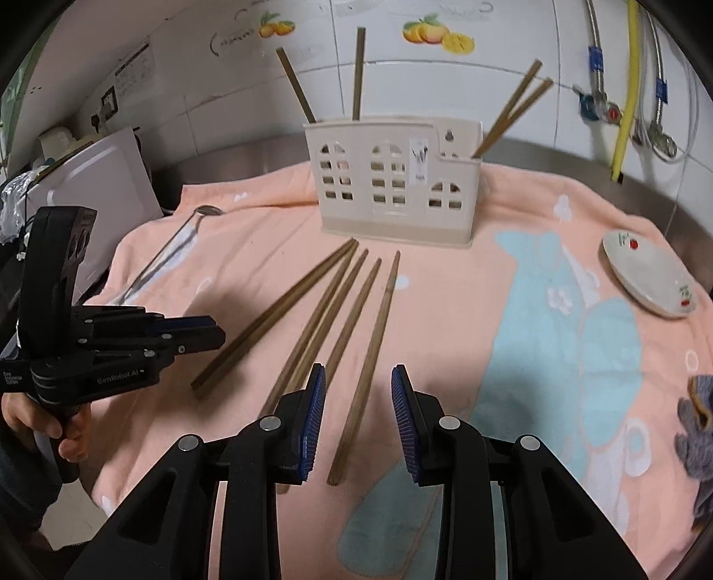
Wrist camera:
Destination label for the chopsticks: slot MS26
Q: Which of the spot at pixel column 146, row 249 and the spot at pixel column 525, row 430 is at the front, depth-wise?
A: the spot at pixel column 525, row 430
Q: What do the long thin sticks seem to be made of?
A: Wood or bamboo
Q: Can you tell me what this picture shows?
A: Brown chopsticks lie on a peach and blue patterned cloth in front of a white perforated basket holding more of them, with black grippers in view and a tiled wall behind.
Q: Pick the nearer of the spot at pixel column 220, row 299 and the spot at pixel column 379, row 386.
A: the spot at pixel column 379, row 386
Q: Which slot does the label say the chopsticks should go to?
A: Slot MS26
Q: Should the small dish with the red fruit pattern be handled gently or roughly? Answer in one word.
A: Gently
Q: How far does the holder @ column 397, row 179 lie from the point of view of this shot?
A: 0.264 m
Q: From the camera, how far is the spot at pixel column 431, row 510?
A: 0.122 m
